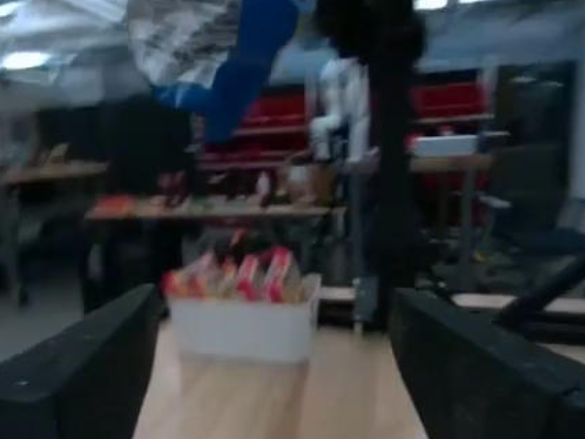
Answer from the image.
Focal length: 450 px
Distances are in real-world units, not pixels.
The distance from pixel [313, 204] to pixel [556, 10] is 2.68 metres.
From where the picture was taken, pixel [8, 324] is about 2.78 metres away.
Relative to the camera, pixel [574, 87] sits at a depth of 3.75 metres.
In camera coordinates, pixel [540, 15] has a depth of 3.74 metres.
